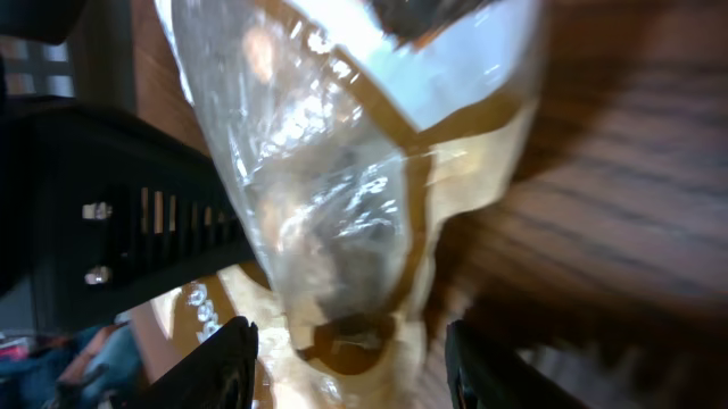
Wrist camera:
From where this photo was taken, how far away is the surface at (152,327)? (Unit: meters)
0.416

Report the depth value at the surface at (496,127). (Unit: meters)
0.068

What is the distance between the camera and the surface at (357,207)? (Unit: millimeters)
79

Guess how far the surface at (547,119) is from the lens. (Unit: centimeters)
7.2

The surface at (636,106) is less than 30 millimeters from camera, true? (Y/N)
N.

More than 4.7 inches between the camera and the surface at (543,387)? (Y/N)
N.

